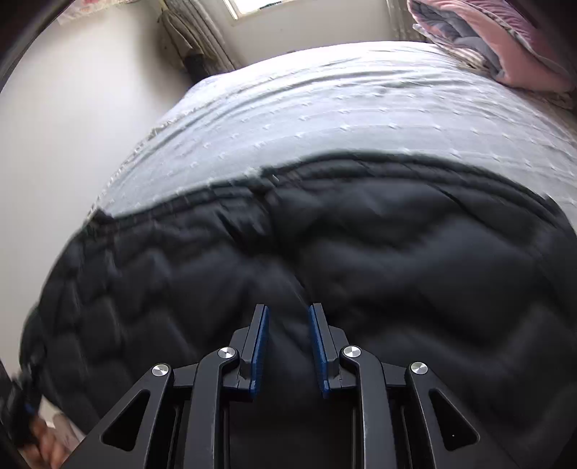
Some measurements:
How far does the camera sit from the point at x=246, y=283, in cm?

The camera is 13.8 cm from the point at x=246, y=283.

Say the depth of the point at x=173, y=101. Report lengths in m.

About 1.595 m from the camera.

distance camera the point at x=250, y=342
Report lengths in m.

Close to 0.084 m.

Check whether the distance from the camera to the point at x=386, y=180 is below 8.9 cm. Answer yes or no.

no

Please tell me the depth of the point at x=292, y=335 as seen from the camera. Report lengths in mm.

The camera is 111 mm from the point at x=292, y=335.

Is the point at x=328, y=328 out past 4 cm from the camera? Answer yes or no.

yes

